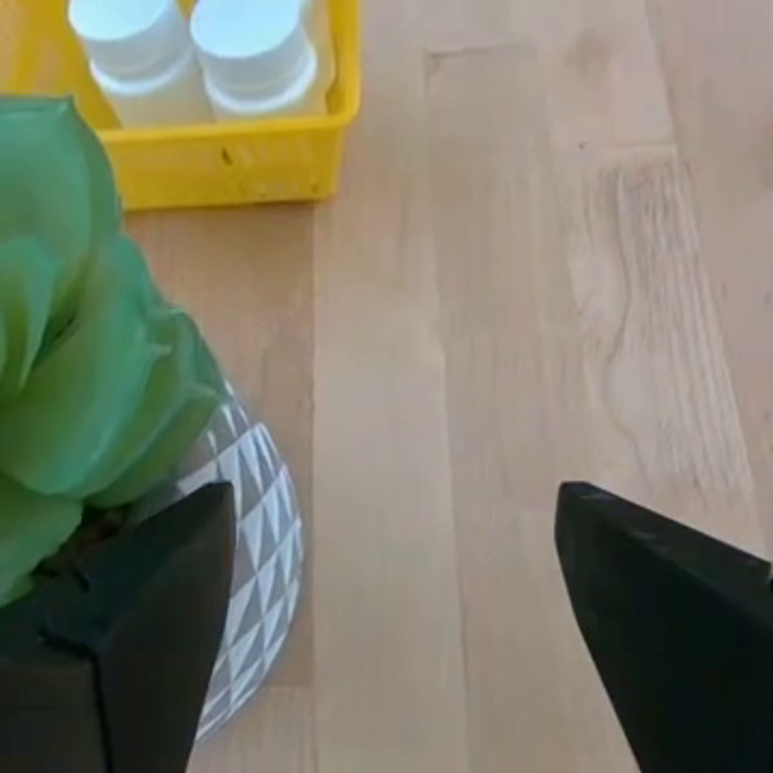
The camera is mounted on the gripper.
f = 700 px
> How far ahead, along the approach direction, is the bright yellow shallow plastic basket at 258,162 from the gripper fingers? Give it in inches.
Still 6.4 inches.
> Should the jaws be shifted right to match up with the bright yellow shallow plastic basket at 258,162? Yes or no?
No.
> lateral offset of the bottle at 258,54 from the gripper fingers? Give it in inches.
Close to 1.2 inches to the left.
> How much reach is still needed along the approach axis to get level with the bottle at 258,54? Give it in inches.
That'd be 5.6 inches.
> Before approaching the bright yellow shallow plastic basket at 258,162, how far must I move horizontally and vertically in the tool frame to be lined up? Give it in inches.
It's 1.4 inches to the left and 1.8 inches up in the gripper's frame.
